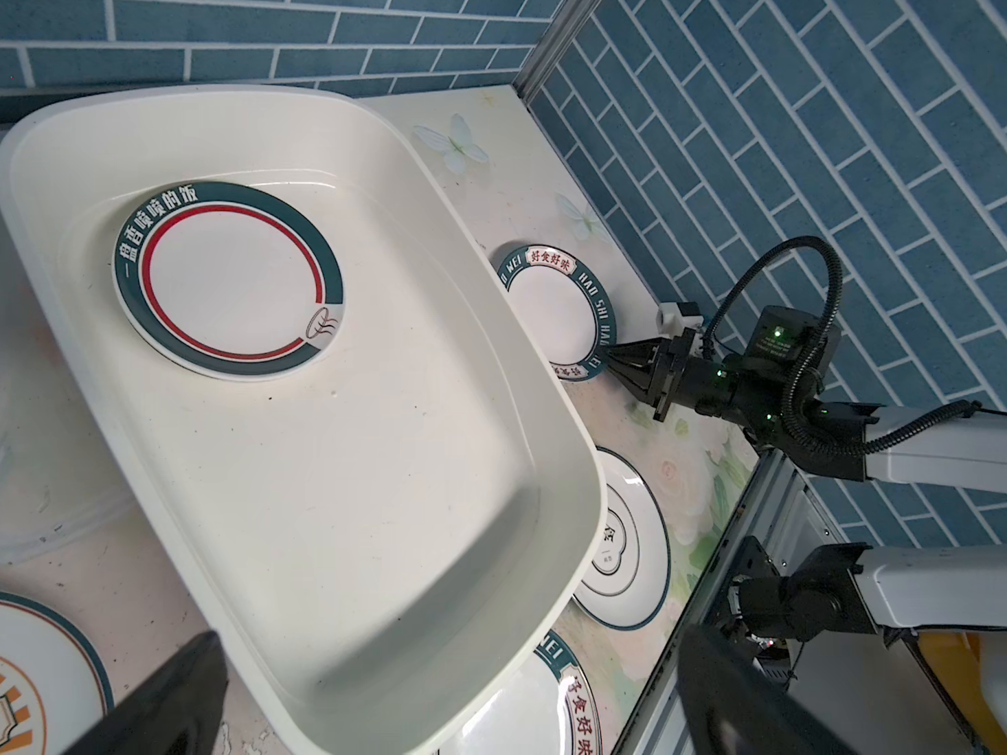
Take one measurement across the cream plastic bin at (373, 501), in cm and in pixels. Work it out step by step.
True size ≈ 46.2 cm
Opposite edges: (145, 90), (492, 692)
Apparent size = √((492 - 145)² + (692 - 90)²) = 695 px
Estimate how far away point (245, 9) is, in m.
0.429
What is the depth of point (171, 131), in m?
0.362
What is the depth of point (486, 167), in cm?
66.5
